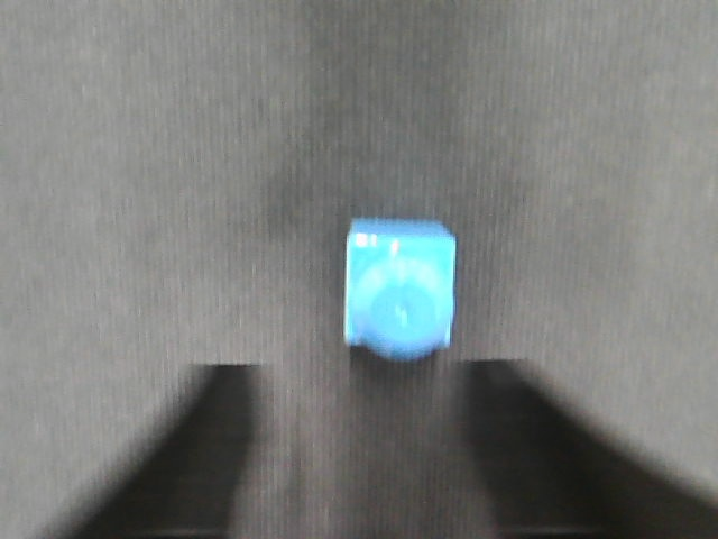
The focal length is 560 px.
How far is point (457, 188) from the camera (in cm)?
19.2
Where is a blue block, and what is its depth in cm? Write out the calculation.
Pixel: (399, 261)
Edge pixels: (346, 288), (453, 291)
Size in the image = sqrt((453 - 346)^2 + (291 - 288)^2) = 107 px
Physical size ≈ 2.9 cm
Depth = focal length * physical size / size in the image = 560 * 2.9 / 107 = 15.2 cm
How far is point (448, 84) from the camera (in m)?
0.18
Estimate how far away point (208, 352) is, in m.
0.20
